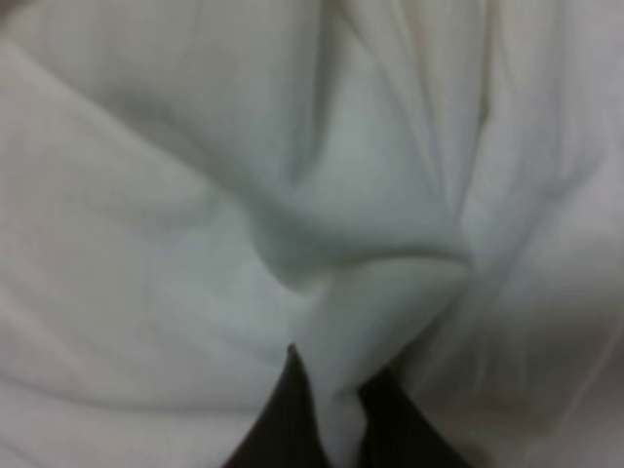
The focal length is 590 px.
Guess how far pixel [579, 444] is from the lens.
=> Estimated at 4.1 in.
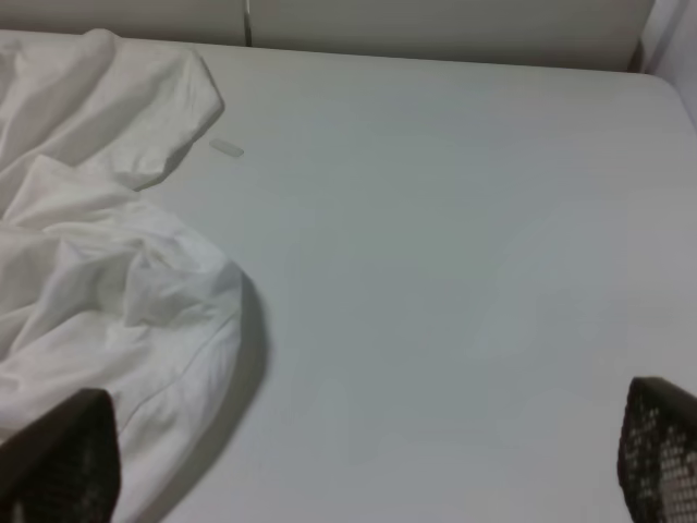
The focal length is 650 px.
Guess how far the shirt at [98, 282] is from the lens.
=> Estimated at 16.5 in.
